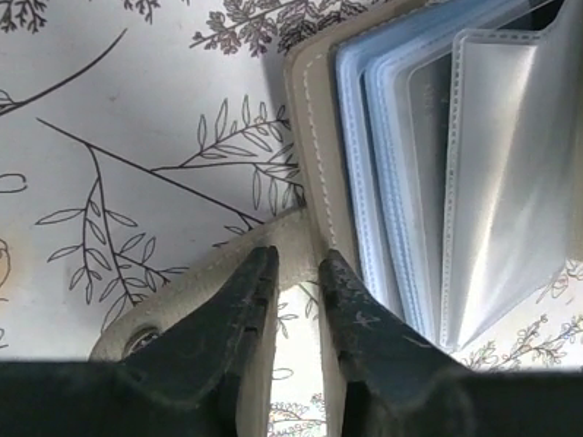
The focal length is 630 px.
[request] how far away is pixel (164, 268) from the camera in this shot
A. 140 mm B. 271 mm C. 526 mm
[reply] A.
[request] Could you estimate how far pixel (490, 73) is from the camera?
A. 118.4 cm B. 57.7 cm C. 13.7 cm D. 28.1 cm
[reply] C.
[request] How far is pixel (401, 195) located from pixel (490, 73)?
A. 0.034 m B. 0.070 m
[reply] A.
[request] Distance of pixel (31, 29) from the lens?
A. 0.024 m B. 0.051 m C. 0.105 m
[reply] C.
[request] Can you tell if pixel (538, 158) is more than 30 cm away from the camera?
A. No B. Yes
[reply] A.
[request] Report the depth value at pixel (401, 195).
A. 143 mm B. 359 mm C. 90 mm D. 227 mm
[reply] A.
